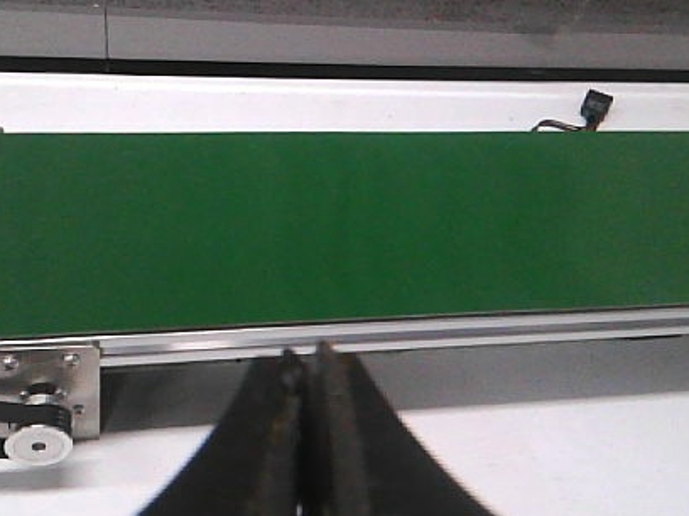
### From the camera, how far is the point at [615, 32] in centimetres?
Close to 70.8 centimeters.

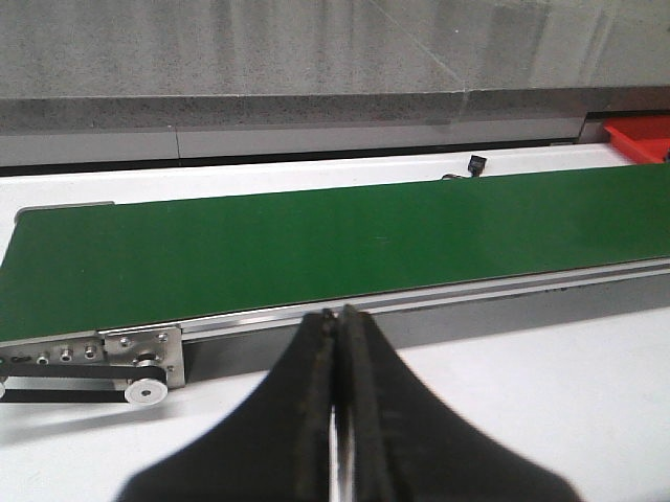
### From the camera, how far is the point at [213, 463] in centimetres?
Close to 6.1 centimeters.

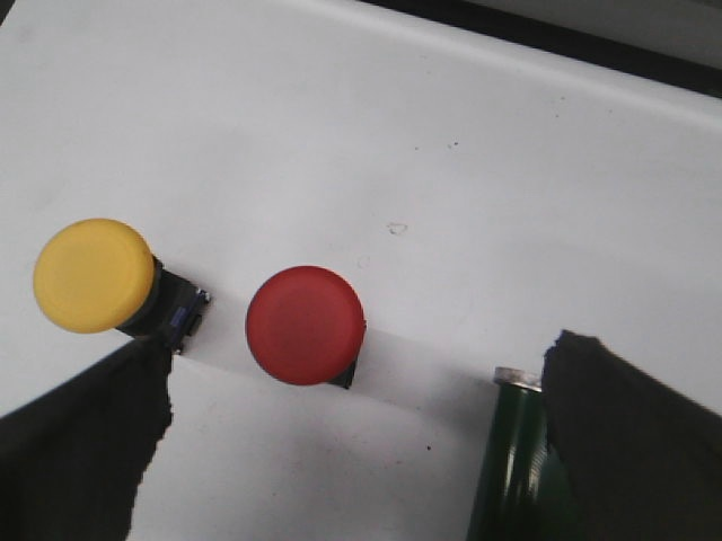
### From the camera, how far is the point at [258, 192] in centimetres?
Close to 27.0 centimeters.

